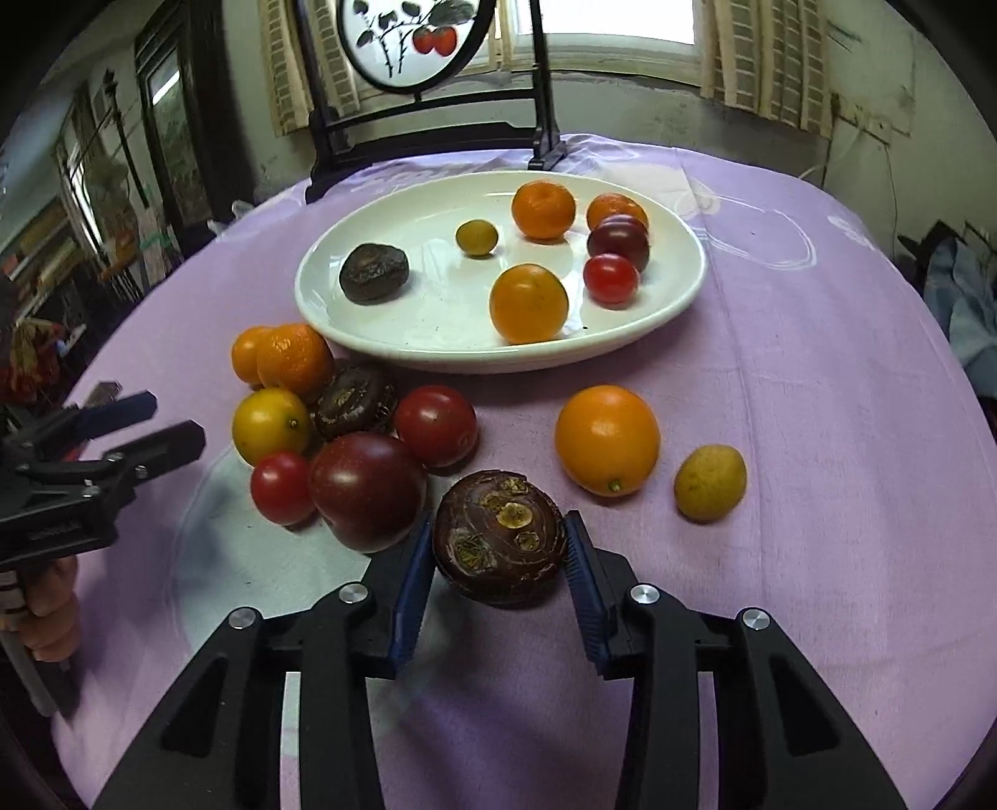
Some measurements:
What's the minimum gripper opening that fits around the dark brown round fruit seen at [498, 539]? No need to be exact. 39 mm
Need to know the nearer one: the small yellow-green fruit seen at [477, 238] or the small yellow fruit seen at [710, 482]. The small yellow fruit
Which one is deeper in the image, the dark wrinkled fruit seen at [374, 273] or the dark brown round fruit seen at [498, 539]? The dark wrinkled fruit
